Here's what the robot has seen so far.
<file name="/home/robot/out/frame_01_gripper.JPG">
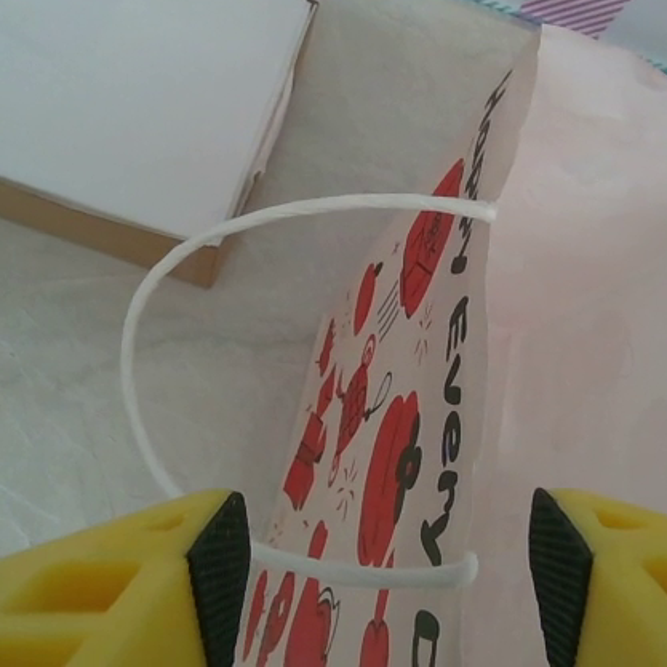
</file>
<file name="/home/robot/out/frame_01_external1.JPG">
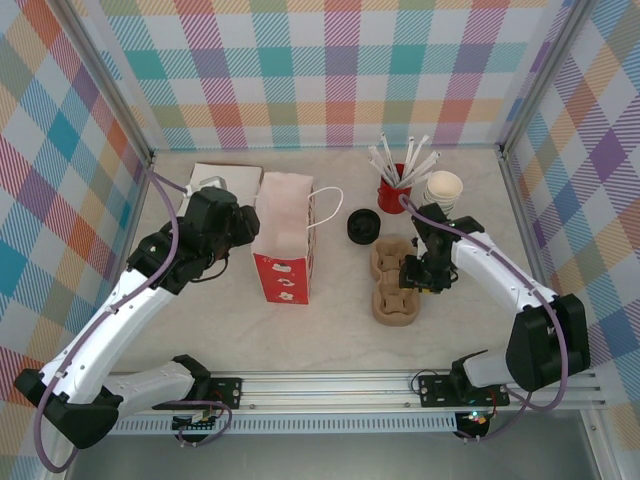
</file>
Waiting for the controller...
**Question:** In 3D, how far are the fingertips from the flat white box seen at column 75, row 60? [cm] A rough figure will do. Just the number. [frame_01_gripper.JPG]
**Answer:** 36

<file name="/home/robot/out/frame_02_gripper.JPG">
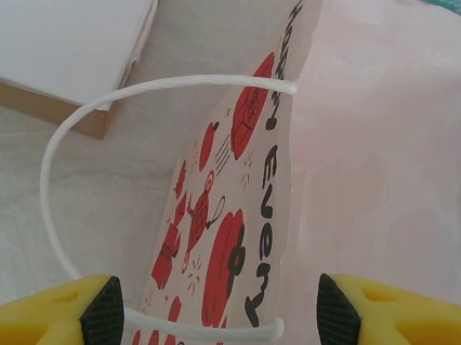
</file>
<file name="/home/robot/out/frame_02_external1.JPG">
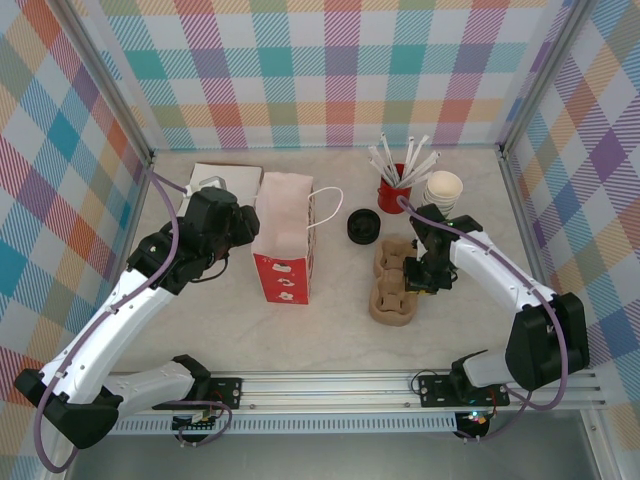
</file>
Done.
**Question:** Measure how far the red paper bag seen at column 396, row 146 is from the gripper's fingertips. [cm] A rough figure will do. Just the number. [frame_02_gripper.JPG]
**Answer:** 21

